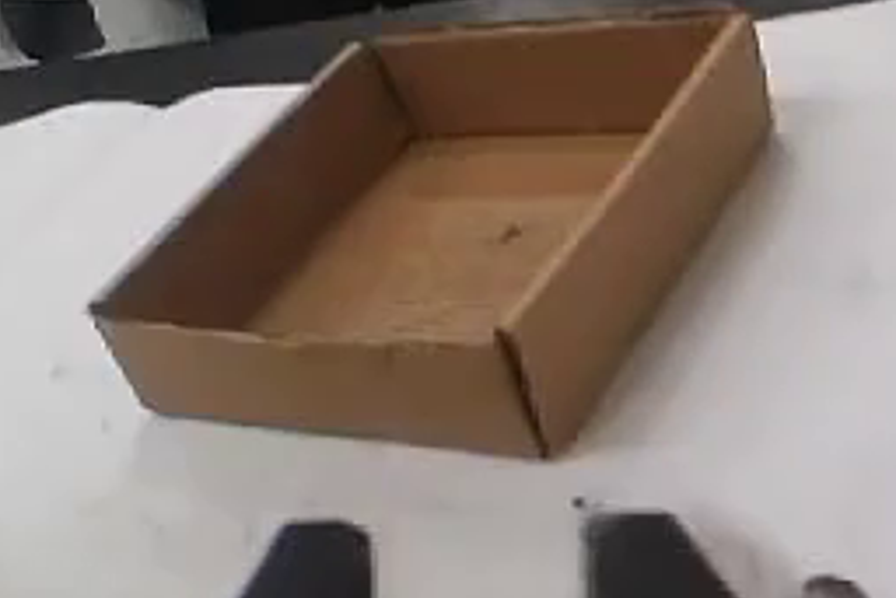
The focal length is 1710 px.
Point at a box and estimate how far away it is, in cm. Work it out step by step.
Position in the image: (453, 236)
Edges: (131, 267), (707, 226)
Apparent span = sqrt((707 - 131)^2 + (267 - 226)^2) = 577 px
Physical span: about 17.2 cm
Depth = focal length * physical span / apparent span = 1710 * 17.2 / 577 = 51.0 cm
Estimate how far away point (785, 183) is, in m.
0.463
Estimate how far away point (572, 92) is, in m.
0.545
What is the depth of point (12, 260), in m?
0.603
